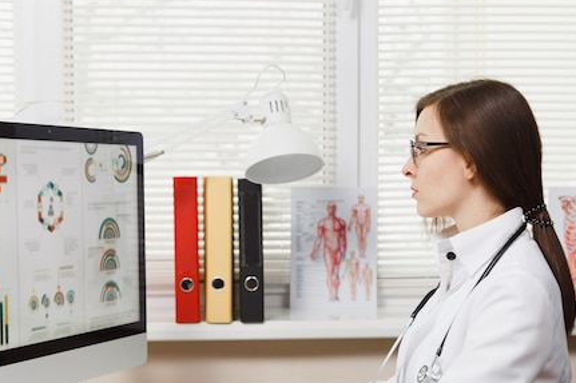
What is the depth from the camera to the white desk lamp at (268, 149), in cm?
209.2
